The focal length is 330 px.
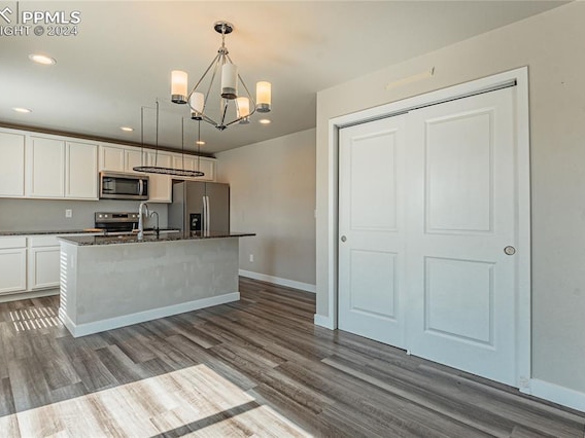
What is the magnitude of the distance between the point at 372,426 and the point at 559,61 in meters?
2.47

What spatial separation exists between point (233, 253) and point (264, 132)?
6.51 feet

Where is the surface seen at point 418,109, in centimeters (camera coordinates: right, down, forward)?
(104, -91, 275)

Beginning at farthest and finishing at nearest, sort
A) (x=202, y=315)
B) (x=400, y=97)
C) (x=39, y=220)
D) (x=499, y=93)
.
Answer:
(x=39, y=220)
(x=202, y=315)
(x=400, y=97)
(x=499, y=93)

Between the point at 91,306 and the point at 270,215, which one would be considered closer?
the point at 91,306

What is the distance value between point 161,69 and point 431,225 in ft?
8.75

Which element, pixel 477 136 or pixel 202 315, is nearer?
pixel 477 136

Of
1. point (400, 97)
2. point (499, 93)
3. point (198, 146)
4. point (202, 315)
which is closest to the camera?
point (499, 93)

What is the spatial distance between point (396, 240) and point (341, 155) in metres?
1.02

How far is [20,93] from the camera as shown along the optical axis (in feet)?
10.9

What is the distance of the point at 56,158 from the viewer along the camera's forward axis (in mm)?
4706

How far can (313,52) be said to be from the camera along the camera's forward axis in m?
2.60

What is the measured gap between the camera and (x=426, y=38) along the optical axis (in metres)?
2.44

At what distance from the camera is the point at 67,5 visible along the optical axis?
1956mm

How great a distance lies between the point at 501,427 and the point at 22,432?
2.57m

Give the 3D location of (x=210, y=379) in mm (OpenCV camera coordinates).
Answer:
(-576, 1129, 2270)

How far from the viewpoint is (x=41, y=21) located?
2159mm

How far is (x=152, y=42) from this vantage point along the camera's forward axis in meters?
2.40

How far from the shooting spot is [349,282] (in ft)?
10.8

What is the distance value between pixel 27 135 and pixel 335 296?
15.5 ft

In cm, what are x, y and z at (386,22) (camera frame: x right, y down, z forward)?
(63, -132, 222)

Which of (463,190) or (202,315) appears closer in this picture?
(463,190)

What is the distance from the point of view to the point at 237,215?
6.31 metres
